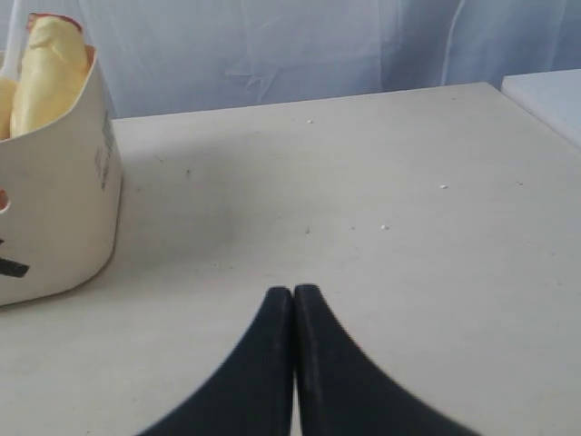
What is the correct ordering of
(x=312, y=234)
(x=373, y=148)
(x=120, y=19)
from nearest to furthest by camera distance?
(x=312, y=234) → (x=373, y=148) → (x=120, y=19)

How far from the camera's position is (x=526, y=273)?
359 millimetres

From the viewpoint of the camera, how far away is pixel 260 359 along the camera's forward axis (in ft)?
0.268

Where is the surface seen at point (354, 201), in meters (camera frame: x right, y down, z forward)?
(0.066, 0.002, 0.456)

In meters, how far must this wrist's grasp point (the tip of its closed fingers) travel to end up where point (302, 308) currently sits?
0.020

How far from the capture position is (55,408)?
0.951 ft

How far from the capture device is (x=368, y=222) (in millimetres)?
424

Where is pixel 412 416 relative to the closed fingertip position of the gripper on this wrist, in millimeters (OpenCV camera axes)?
(15, -4, -58)

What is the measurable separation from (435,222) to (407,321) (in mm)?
122

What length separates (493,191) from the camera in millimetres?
453

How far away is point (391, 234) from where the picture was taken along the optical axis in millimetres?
409

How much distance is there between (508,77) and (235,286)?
0.543 metres

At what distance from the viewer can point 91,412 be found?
286mm

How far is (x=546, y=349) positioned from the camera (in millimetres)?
302

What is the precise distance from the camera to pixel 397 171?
1.630 feet

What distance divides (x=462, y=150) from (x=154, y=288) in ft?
1.218

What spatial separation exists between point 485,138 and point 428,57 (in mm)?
301

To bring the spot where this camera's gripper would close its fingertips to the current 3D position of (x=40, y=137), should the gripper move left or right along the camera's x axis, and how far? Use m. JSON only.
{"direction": "left", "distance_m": 0.166}

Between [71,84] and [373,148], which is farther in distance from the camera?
[373,148]

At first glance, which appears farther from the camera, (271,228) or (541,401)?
(271,228)

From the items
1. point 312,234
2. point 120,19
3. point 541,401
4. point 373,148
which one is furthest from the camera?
point 120,19

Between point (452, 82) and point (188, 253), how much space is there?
2.061ft

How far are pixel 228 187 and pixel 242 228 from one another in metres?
0.077

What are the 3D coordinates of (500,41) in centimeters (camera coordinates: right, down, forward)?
(36.8, -27.5, 78.7)

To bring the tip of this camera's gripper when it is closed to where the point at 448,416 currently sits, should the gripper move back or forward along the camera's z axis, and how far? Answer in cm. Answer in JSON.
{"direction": "forward", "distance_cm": 15.0}

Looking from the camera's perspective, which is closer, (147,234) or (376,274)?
(376,274)

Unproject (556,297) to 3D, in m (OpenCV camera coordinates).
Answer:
(0.200, 0.073, 0.338)
